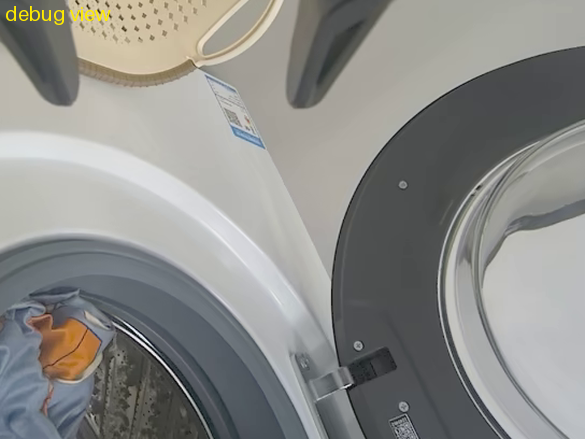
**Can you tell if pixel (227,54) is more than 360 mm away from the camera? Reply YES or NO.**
YES

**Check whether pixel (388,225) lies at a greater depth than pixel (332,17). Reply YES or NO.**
YES

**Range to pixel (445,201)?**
497 mm

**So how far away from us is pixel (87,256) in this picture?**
361 mm

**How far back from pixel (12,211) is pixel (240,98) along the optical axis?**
382 mm

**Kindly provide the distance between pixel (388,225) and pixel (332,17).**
435 mm

